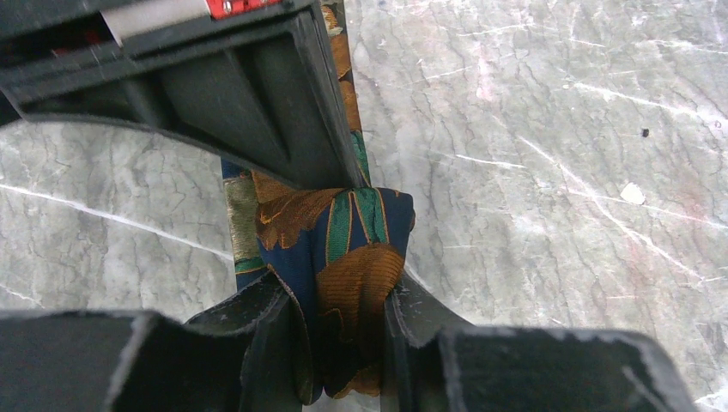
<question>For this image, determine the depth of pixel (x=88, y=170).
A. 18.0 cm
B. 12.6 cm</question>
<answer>A.</answer>
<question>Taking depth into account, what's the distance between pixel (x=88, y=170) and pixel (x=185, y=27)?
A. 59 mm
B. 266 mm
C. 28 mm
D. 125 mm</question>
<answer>D.</answer>
